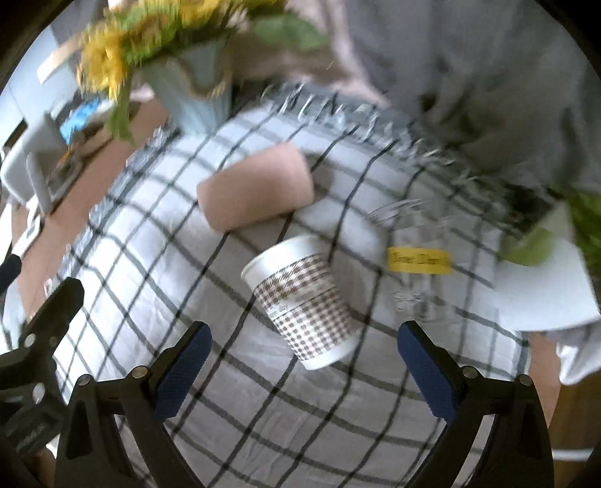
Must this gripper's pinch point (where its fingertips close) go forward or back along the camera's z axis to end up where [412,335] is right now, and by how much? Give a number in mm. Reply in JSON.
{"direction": "back", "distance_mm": 40}

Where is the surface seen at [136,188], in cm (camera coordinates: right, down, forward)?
(-24.9, -10.4, 27.0)

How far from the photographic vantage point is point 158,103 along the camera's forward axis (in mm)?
388

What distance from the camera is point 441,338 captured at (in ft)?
0.690

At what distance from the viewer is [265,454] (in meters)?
0.160

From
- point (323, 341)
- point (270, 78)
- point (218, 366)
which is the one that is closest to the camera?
point (323, 341)

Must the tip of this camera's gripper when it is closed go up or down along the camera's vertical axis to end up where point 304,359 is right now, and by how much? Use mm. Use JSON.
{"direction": "down", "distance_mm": 42}

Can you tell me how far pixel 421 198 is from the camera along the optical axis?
0.925 ft

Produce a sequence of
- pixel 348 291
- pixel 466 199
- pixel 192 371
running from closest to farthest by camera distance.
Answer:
pixel 192 371, pixel 348 291, pixel 466 199

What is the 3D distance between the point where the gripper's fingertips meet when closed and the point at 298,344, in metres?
0.046

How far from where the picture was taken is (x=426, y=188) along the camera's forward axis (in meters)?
0.289

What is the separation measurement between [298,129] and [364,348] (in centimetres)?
31.9

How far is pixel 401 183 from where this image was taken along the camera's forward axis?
289mm

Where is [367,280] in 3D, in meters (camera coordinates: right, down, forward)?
(0.066, 0.024, 0.233)

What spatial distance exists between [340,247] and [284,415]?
18.0 centimetres

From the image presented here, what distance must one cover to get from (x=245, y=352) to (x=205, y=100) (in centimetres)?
33.0

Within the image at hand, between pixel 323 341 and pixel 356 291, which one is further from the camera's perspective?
pixel 356 291

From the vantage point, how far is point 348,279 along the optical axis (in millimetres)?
232

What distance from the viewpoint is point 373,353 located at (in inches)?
8.04

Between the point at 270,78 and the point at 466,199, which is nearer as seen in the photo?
the point at 466,199

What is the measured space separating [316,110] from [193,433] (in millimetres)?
460

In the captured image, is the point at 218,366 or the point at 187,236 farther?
the point at 187,236

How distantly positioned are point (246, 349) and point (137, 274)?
15.7cm

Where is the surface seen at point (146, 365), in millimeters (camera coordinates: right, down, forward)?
(-167, 114, 184)

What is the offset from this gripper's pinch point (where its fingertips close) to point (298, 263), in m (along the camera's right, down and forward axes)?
(-0.004, -0.032, 0.038)

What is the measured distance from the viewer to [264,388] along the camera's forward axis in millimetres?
187

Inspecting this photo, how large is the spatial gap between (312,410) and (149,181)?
36.0 centimetres
